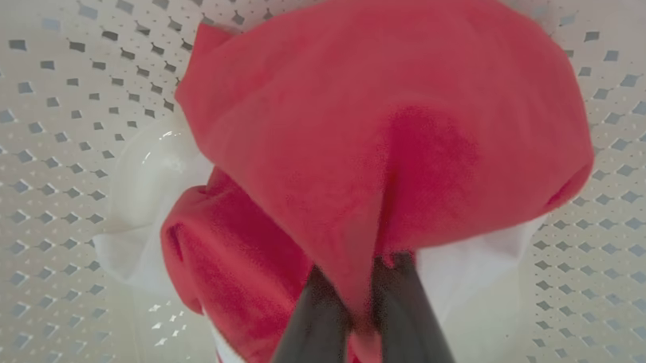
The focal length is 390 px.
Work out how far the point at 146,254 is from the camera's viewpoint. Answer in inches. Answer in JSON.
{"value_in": 9.4}

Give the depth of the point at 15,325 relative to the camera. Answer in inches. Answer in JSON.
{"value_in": 8.6}

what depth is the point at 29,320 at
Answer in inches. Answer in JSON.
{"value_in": 8.7}

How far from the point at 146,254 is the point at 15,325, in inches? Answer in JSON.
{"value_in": 2.8}

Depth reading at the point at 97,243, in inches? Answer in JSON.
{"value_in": 9.3}

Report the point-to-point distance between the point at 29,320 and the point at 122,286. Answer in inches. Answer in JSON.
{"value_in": 1.9}

